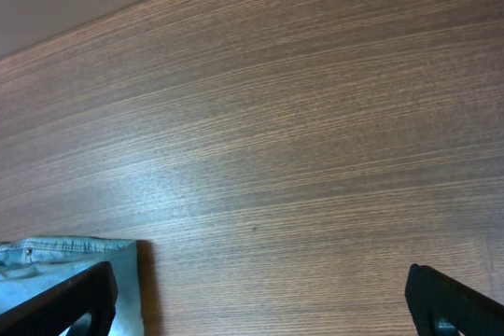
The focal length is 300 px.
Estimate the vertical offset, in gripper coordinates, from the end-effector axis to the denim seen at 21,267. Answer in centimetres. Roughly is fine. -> down 17 cm
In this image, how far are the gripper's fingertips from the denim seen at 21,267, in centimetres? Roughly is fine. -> 38 cm
